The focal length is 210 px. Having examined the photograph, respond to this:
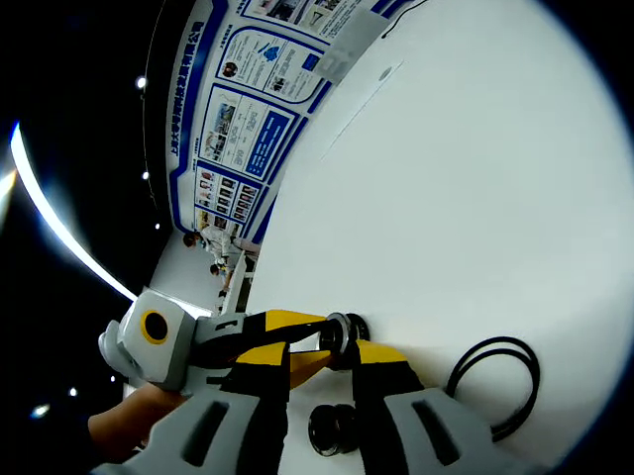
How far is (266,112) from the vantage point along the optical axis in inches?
72.65

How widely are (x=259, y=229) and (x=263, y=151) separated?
1.598 metres

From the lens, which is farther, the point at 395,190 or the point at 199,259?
the point at 199,259

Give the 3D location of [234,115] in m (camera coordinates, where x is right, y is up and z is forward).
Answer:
(-0.959, 1.438, 1.845)

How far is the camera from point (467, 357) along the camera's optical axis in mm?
66

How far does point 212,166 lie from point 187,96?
3.577 feet

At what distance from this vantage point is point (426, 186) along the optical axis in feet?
0.430

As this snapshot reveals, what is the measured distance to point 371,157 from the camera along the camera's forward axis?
224 mm

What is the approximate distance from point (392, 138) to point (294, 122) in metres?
2.164

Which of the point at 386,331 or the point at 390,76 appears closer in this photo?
the point at 386,331

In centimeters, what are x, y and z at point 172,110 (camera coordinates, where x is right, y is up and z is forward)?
(-179.9, 164.2, 165.8)

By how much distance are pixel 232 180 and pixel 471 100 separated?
9.928 ft

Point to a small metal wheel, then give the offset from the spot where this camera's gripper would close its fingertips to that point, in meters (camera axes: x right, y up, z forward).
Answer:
(339, 339), offset (0.008, -0.002, 0.004)

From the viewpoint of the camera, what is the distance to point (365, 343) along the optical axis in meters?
0.099

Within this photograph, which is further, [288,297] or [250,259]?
[250,259]

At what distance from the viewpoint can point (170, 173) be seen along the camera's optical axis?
2504mm

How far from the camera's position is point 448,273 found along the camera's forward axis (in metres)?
0.096

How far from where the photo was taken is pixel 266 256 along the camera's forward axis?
2.035 ft
